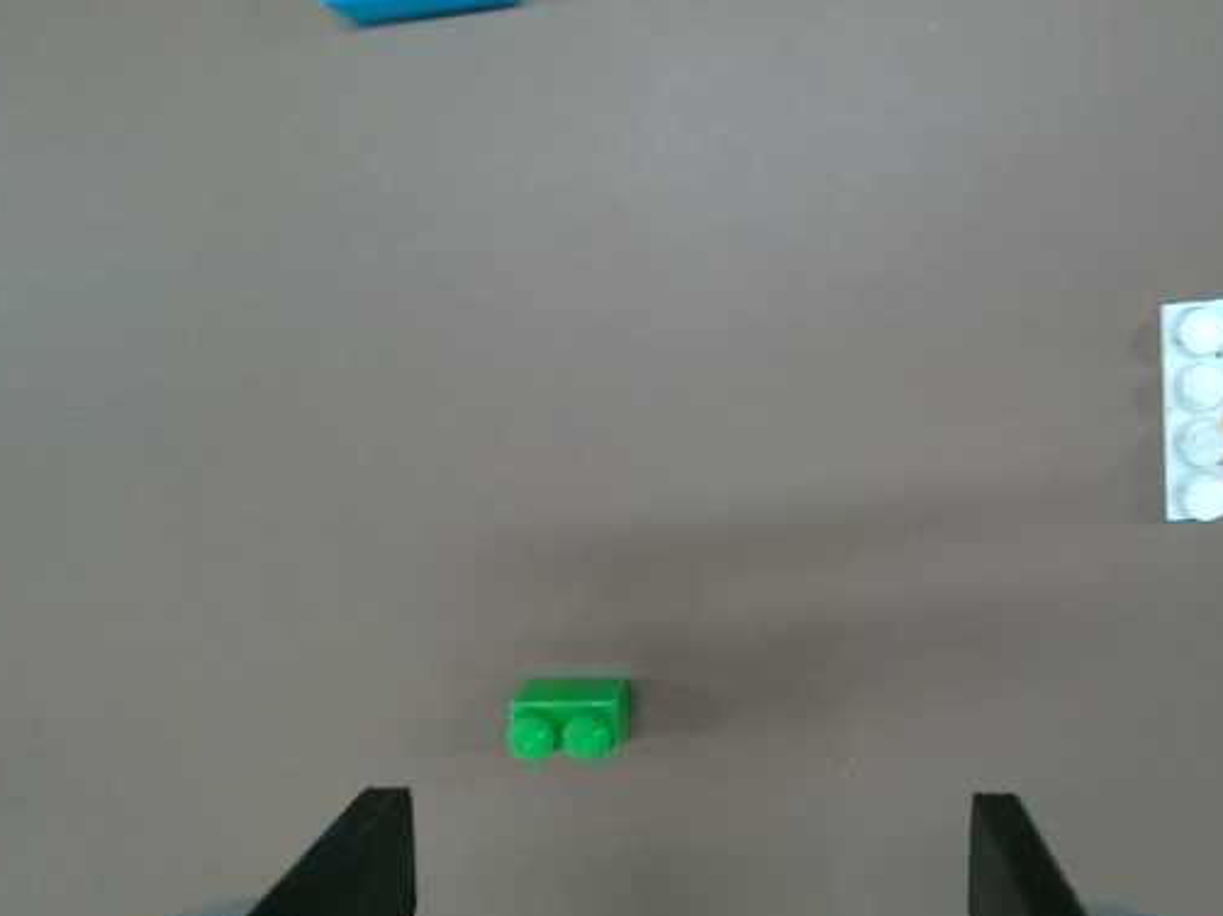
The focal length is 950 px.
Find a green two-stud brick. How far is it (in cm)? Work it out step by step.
Pixel: (578, 715)
Endpoints: (510, 718), (627, 718)
Apparent size = 627 - 510 = 117 px
Real size ~ 6.7 cm
Depth = focal length * real size / apparent size = 950 * 6.7 / 117 = 54.4 cm
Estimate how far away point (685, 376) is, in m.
0.549
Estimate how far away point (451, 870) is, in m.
0.613
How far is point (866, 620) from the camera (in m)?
0.576
